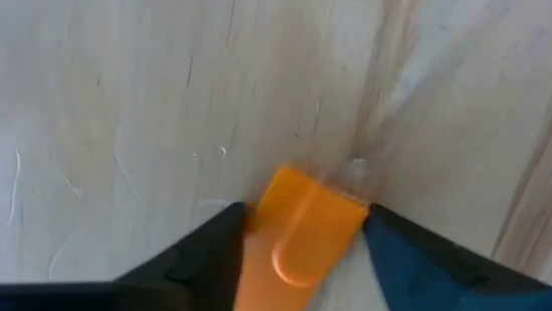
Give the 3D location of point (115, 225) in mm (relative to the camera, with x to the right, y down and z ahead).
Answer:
(-59, 26, 119)

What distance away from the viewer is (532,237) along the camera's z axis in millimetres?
108

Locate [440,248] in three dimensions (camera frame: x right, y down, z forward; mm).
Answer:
(37, 21, 73)

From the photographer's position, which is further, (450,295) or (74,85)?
(74,85)

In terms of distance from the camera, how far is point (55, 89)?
10.6cm

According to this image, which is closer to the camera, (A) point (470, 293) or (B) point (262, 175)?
(A) point (470, 293)

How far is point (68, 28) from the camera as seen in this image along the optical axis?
100 millimetres

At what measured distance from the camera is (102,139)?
109 mm

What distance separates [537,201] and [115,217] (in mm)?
145

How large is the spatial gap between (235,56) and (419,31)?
5.4 cm

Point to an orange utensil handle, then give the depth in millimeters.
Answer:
(299, 244), 101 millimeters

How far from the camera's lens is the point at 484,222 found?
0.108 metres

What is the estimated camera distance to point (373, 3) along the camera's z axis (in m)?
0.092

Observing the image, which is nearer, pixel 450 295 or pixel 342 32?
pixel 450 295

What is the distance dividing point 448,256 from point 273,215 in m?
0.050

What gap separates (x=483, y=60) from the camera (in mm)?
93

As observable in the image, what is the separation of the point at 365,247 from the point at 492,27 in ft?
0.246

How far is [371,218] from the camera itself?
98 millimetres
